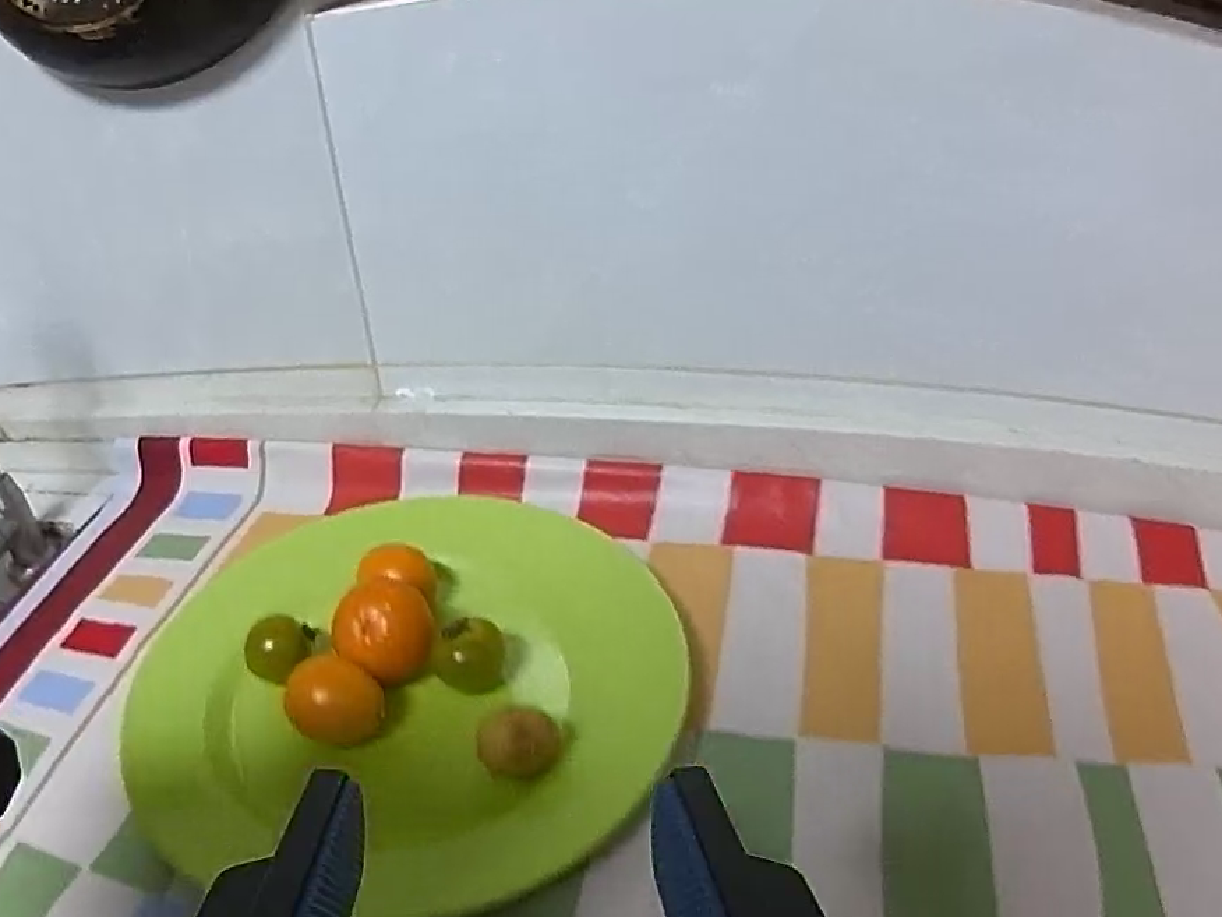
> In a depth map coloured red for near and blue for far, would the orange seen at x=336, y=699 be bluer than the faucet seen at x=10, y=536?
no
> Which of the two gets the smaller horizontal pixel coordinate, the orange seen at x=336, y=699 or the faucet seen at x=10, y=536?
the faucet
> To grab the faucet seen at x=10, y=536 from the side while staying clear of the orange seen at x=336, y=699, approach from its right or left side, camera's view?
left
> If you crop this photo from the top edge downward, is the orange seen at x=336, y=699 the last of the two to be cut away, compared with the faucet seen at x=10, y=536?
yes
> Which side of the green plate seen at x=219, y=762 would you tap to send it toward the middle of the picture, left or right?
left
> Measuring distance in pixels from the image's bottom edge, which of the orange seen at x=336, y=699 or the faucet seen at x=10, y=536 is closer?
the orange
